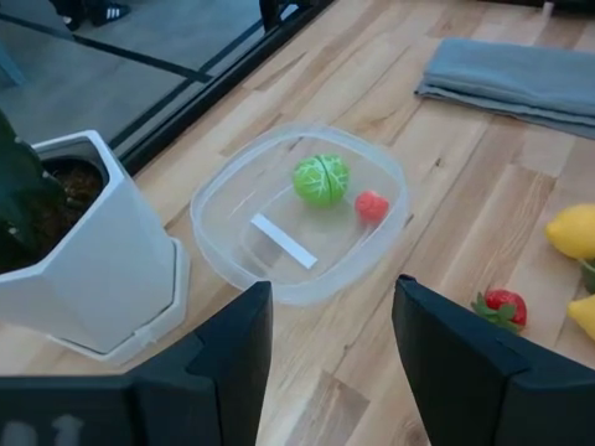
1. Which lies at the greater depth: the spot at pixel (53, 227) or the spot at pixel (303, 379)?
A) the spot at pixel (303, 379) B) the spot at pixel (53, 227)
A
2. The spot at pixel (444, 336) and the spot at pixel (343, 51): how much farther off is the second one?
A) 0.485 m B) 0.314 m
A
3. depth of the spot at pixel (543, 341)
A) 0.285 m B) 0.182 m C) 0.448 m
A
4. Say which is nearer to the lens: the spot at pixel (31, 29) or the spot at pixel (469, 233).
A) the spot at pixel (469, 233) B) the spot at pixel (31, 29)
A
